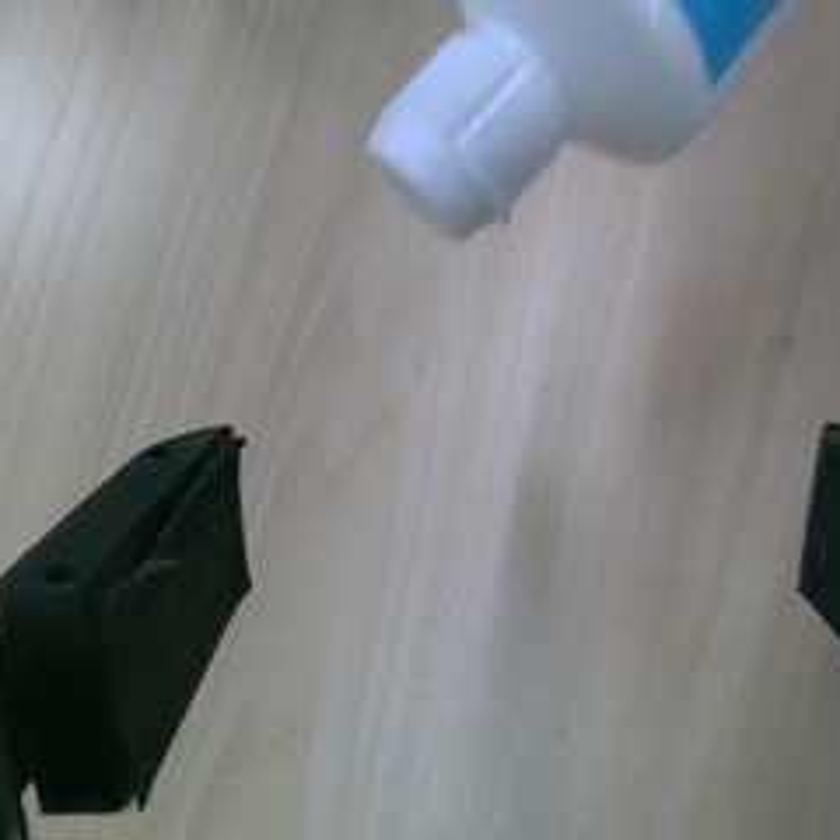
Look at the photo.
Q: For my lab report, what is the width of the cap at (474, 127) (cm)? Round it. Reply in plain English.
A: A gripper closing on the cap at (474, 127) needs an opening of about 2 cm.
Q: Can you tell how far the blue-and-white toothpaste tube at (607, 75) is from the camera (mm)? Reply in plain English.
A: The distance between the lens and the blue-and-white toothpaste tube at (607, 75) is 76 mm.
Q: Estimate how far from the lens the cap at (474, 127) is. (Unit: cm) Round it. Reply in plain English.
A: The cap at (474, 127) lies at roughly 8 cm from the camera.
